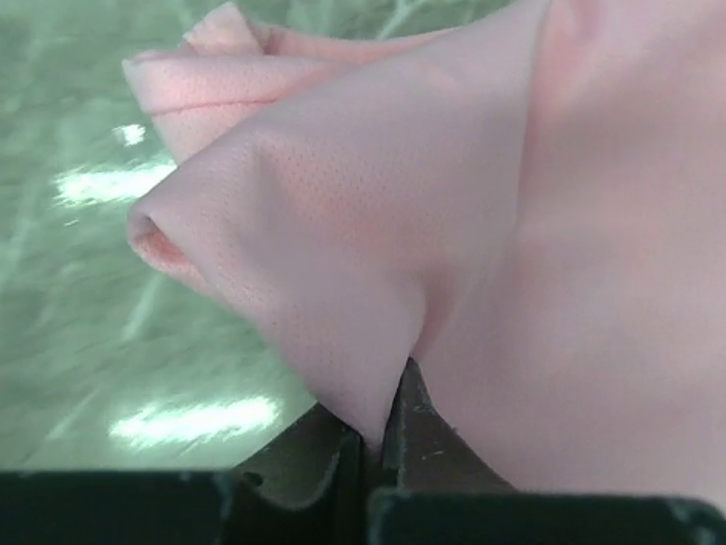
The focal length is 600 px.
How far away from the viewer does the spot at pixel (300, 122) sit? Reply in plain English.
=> Roughly 13.8 centimetres.
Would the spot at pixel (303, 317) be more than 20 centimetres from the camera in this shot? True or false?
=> False.
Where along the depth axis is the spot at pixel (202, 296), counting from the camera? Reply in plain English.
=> Approximately 20.7 centimetres.
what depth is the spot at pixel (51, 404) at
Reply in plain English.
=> Somewhere near 21.1 centimetres.
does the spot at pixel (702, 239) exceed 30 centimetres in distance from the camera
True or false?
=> False.
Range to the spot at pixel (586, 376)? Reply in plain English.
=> Looks like 19.4 centimetres.
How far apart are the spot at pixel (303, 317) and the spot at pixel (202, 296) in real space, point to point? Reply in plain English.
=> My estimate is 10.1 centimetres.
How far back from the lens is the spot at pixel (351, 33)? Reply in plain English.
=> About 19.7 centimetres from the camera.
